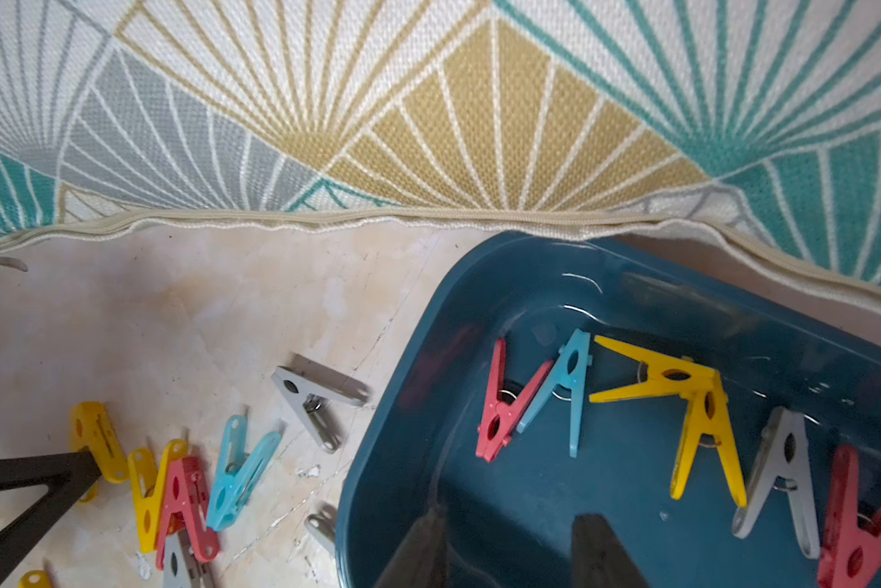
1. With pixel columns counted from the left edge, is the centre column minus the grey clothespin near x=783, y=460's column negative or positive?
negative
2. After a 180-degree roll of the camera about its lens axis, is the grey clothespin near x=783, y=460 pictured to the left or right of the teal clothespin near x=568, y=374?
left
